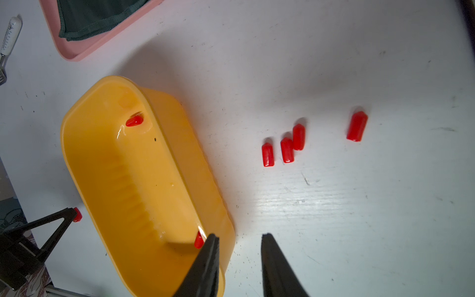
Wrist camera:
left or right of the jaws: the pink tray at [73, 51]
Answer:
left
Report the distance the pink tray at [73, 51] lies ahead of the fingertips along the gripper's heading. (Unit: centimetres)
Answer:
approx. 22.3 cm
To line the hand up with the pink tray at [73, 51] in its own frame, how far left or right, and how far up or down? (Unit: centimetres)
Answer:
25.2 cm left, then 9.7 cm up
